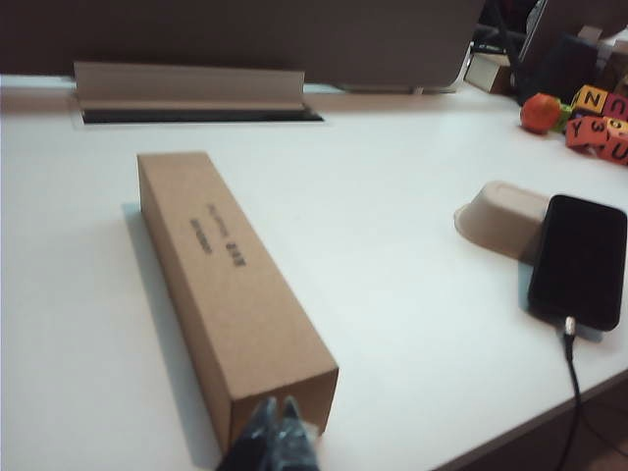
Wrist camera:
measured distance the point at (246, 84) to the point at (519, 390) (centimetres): 64
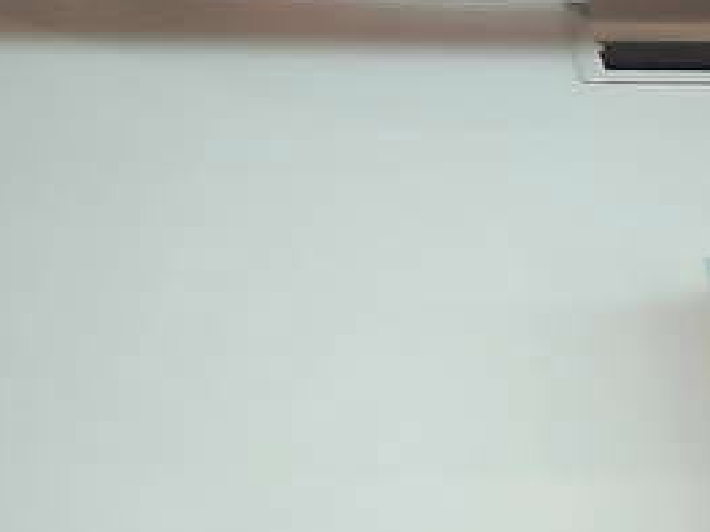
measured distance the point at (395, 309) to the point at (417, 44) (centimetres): 29
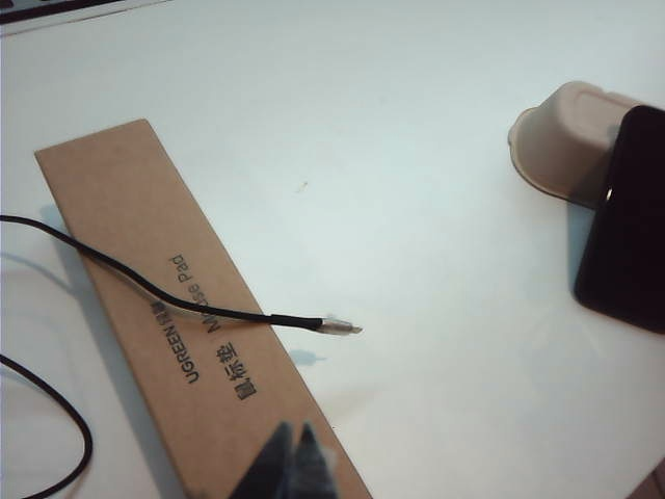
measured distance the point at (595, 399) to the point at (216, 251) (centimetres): 26
